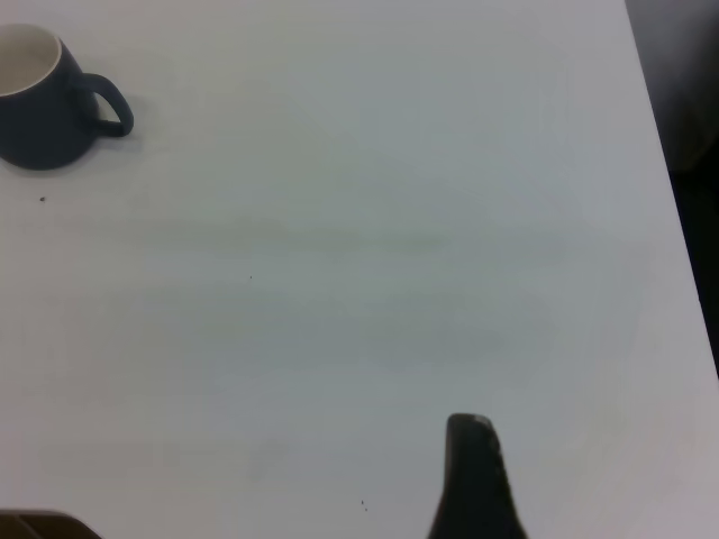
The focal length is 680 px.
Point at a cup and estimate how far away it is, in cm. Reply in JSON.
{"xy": [39, 101], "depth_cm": 50.7}
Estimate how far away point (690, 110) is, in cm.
90.9
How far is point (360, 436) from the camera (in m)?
0.46
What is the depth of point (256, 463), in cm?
45.5
